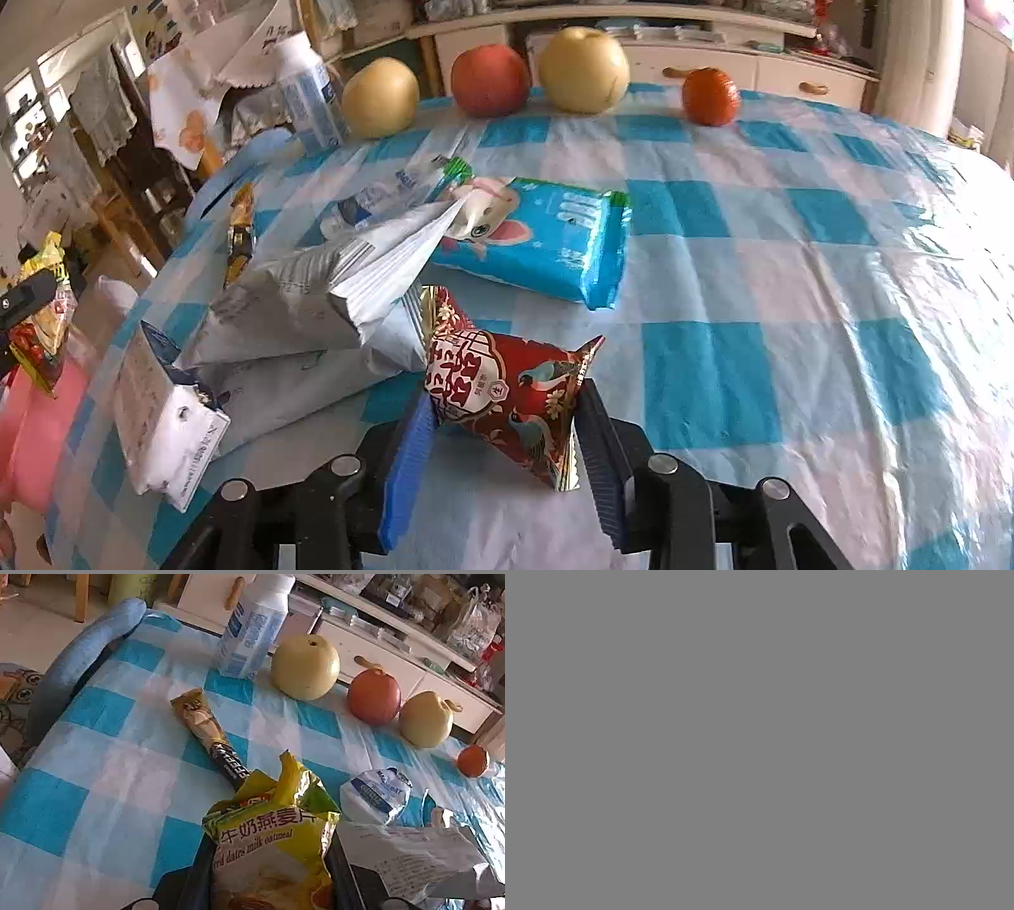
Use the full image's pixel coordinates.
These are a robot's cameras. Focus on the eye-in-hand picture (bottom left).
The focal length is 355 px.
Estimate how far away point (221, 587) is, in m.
1.260
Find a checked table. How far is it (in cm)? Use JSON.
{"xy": [92, 790], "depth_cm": 22.0}
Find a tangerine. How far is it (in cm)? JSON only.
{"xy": [473, 761], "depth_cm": 48.6}
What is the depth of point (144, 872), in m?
0.196
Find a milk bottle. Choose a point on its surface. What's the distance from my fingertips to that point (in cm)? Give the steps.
Where the fingertips would meet: pixel (270, 843), depth ≈ 13.1 cm
Milk bottle: pixel (256, 622), depth ≈ 36.3 cm
Forward = object depth − fingertip depth = 36.3 − 13.1 = 23.2 cm
Right of the fingertips ≈ -1.5 cm
Down from the fingertips ≈ -17.3 cm
Straight-line distance = √(forward² + right² + down²) = √(23.2² + (-1.5)² + (-17.3)²) = 29.0 cm
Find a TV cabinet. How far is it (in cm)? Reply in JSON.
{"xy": [334, 605], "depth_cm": 137.7}
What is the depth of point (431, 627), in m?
1.530
